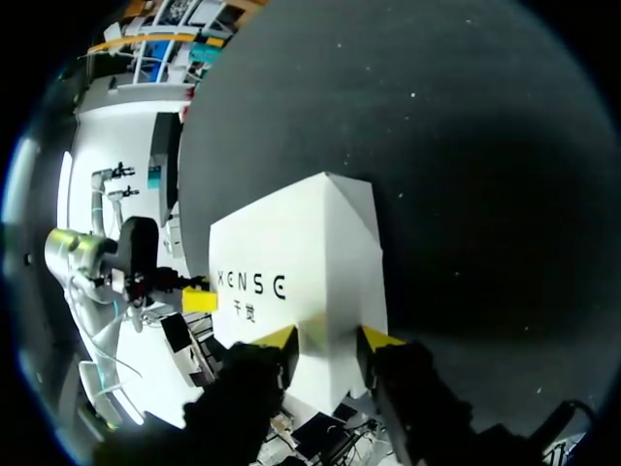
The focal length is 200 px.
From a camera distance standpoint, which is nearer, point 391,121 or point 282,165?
point 391,121

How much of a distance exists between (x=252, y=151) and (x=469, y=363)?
0.944ft

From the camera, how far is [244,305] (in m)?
0.15

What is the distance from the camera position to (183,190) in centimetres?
51.8

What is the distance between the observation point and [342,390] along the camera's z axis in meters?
0.10

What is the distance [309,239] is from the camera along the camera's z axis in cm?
10.3

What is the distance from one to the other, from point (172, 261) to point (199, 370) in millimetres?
1783

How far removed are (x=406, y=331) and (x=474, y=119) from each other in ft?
0.46

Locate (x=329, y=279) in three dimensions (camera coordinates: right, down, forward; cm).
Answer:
(0.2, 1.5, 9.7)

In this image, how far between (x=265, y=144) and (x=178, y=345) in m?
2.12

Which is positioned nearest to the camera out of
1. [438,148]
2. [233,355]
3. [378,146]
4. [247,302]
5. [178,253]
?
[233,355]

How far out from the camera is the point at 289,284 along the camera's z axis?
0.367 ft

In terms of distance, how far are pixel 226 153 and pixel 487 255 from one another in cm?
33.1

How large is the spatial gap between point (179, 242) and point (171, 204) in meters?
1.58

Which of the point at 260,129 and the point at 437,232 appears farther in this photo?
the point at 260,129

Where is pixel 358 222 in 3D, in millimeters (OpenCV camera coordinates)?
(18, -14, 108)

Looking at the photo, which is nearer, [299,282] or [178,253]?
[299,282]

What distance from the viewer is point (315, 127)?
0.476 ft

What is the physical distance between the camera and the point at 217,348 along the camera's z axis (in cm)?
210.7

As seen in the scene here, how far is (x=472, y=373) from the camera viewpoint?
93 millimetres

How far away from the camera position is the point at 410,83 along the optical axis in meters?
0.09

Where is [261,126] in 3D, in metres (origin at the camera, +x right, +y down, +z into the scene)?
(-0.071, -0.138, 0.192)

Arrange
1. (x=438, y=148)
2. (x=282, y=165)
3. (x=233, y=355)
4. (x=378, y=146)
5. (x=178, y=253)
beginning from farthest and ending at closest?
(x=178, y=253), (x=282, y=165), (x=378, y=146), (x=438, y=148), (x=233, y=355)
